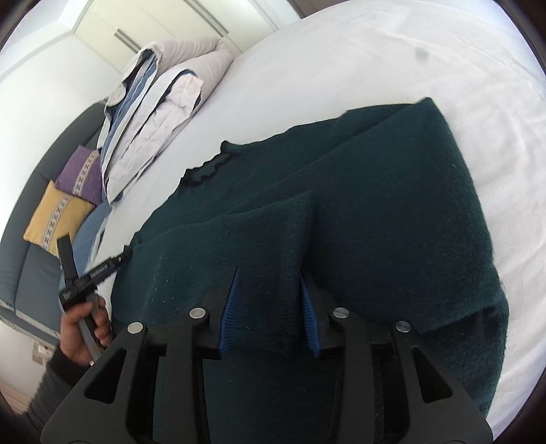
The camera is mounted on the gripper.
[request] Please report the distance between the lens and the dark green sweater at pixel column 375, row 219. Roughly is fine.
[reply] Depth: 4 inches.
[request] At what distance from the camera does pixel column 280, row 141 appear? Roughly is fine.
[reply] I'd estimate 8 inches.
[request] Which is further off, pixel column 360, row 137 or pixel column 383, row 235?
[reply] pixel column 360, row 137
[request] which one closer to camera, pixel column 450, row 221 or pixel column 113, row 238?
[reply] Pixel column 450, row 221, I think.
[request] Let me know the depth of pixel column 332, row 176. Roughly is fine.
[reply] The depth is 6 inches.
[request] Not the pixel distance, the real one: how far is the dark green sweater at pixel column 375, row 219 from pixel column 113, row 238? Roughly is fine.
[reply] Roughly 26 inches.
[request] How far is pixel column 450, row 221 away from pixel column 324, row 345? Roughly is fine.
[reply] About 4 inches apart.
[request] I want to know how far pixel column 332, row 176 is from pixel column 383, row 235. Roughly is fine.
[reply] About 2 inches, straight-line.
